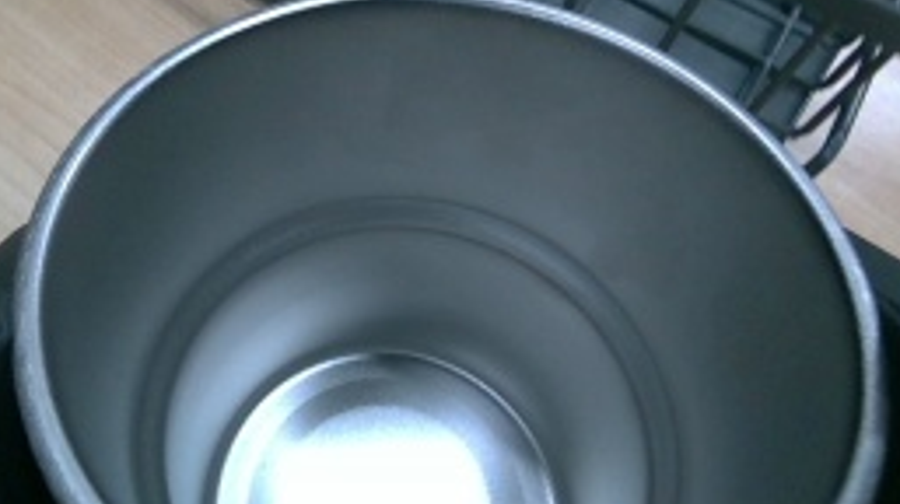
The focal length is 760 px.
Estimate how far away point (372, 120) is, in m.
0.094
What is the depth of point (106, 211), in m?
0.074
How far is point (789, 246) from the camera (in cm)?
7.0
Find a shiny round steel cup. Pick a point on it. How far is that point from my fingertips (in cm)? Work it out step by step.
Where the fingertips would meet: pixel (416, 239), depth ≈ 11.2 cm
Shiny round steel cup: pixel (446, 341), depth ≈ 13.0 cm
Ahead = object depth - fingertip depth = 13.0 - 11.2 = 1.8 cm
Right of the fingertips ≈ 0.7 cm
Down from the fingertips ≈ 1.8 cm
Total distance = sqrt(ahead^2 + right^2 + down^2) = sqrt(1.8^2 + 0.7^2 + 1.8^2) = 2.6 cm
